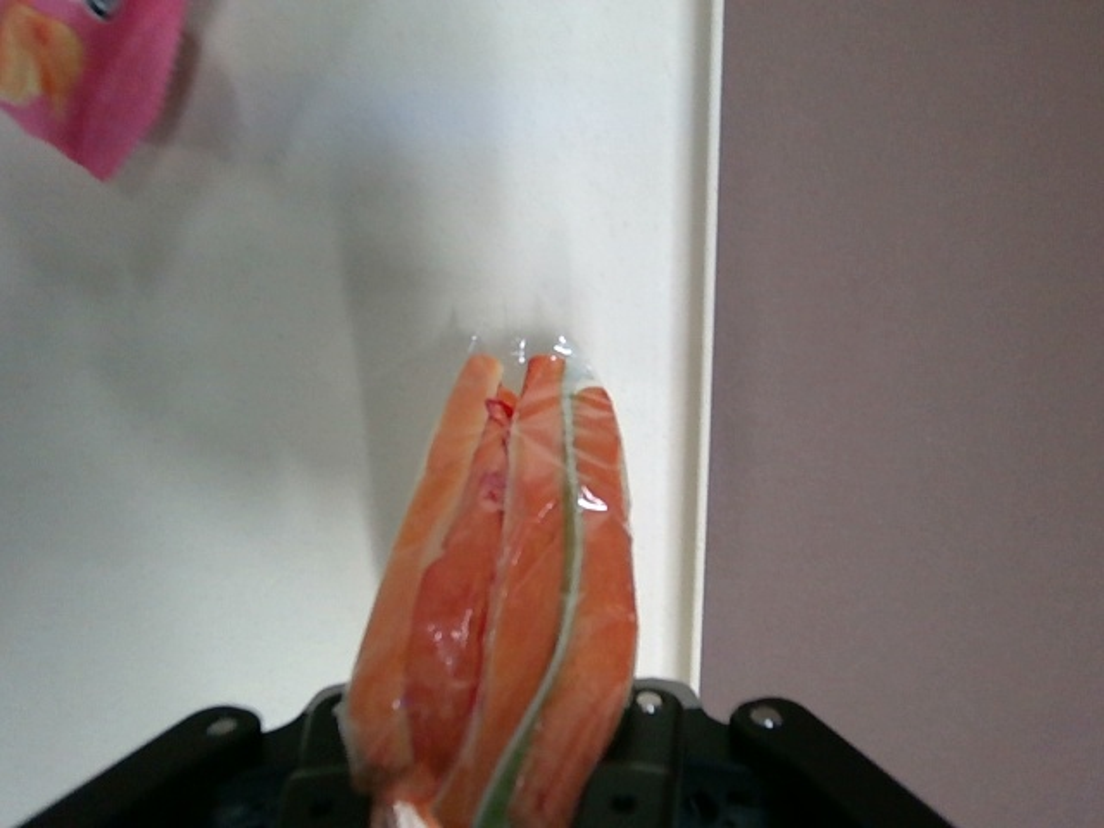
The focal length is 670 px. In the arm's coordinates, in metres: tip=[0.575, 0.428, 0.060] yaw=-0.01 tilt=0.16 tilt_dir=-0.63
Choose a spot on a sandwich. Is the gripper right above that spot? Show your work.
Sandwich: pixel (504, 589)
Spot straight below the gripper: (504, 530)
Gap right in the picture ≈ -0.004 m
Gap up in the picture ≈ 0.035 m (measured parallel to the ground, though from here the point appears below the landing spot)
Picture right, in the arm's axes = (cos(yaw), sin(yaw)) = (cos(-0.01), sin(-0.01)) = (1.000, -0.010)
Picture up, in the arm's axes = (-sin(yaw), cos(yaw)) = (0.010, 1.000)
Move = gap right × picture right + gap up × picture up = -0.004 × (1.000, -0.010) + 0.035 × (0.010, 1.000) = (-0.004, 0.035) m
Target = tip + move = (0.575, 0.428) + (-0.004, 0.035) = (0.571, 0.463) m
Distance to move = √((-0.004)² + 0.035²) = 0.035 m
Lined up (within 0.02 m)? 0.035 ≥ 0.02, so no
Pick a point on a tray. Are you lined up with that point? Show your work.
Tray: pixel (261, 345)
Spot straight below the gripper: (504, 530)
Gap right in the picture ≈ -0.070 m
Gap up in the picture ≈ 0.064 m
Picture right, in the arm's axes = (cos(yaw), sin(yaw)) = (cos(-0.01), sin(-0.01)) = (1.000, -0.010)
Picture up, in the arm's axes = (-sin(yaw), cos(yaw)) = (0.010, 1.000)
Move = gap right × picture right + gap up × picture up = -0.070 × (1.000, -0.010) + 0.064 × (0.010, 1.000) = (-0.069, 0.065) m
Target = tip + move = (0.575, 0.428) + (-0.069, 0.065) = (0.506, 0.493) m
Distance to move = √((-0.069)² + 0.065²) = 0.095 m
Lined up (within 0.02 m)? 0.095 ≥ 0.02, so no
